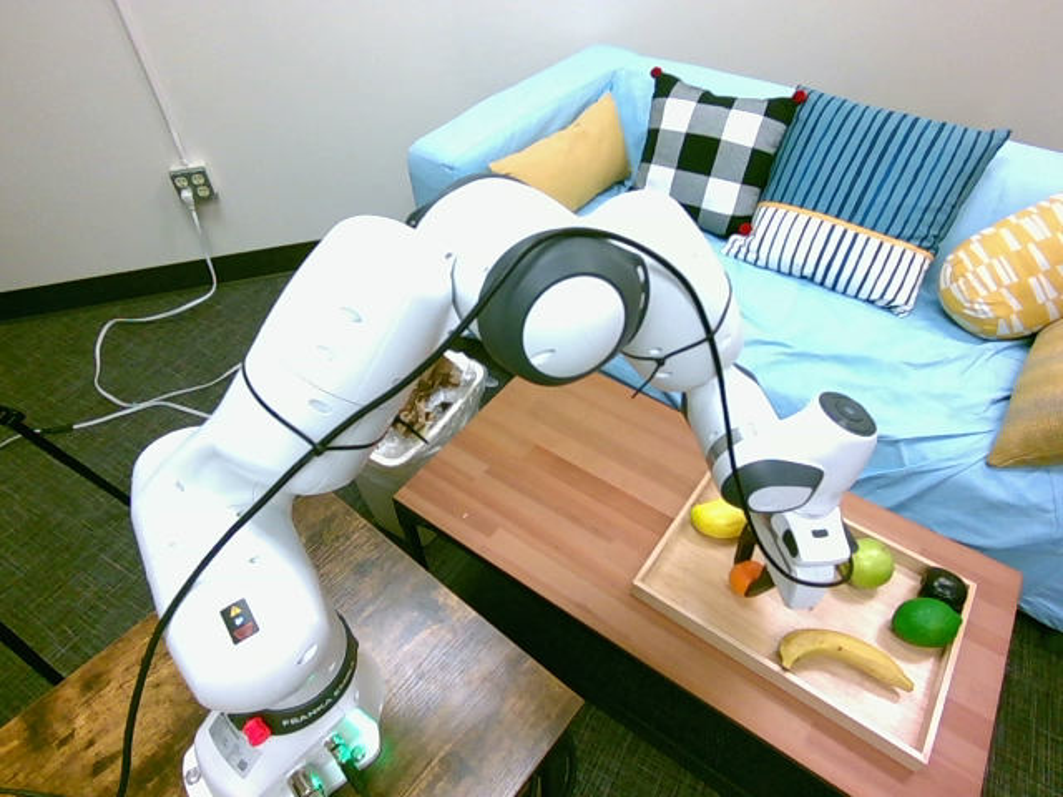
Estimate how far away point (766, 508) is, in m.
0.739
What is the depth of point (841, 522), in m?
0.808
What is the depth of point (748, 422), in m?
0.751
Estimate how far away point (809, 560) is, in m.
0.785
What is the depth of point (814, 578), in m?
0.801
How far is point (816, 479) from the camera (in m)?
0.722
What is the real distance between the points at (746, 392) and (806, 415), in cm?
7.4
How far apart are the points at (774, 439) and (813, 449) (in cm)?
4.0
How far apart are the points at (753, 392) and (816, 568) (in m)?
0.224
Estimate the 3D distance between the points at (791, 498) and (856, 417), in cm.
11.2
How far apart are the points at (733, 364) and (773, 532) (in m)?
0.406
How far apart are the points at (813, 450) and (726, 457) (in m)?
0.090
